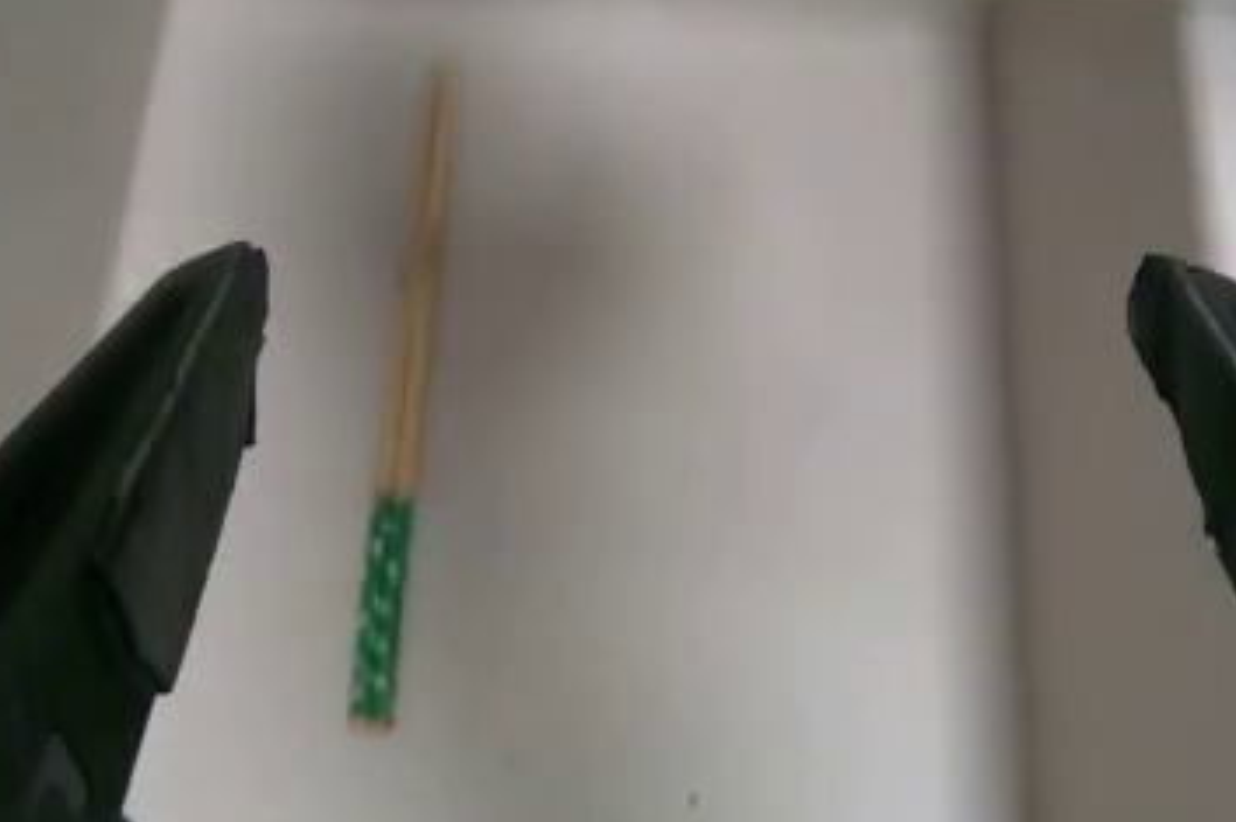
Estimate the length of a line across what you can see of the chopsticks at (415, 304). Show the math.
Physical span: about 23.4 cm
Edges: (369, 726), (442, 69)
Span in the image = sqrt((442 - 369)^2 + (726 - 69)^2) = 661 px
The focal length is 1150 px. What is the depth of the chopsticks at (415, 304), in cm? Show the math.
Distance = focal length * physical span / span in the image = 1150 * 23.4 / 661 = 40.7 cm
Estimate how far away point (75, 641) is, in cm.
8.0
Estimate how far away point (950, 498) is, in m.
0.39
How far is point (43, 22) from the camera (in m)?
0.34
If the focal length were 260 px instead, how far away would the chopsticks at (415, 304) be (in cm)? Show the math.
Distance = focal length * physical span / span in the image = 260 * 23.4 / 661 = 9.2 cm
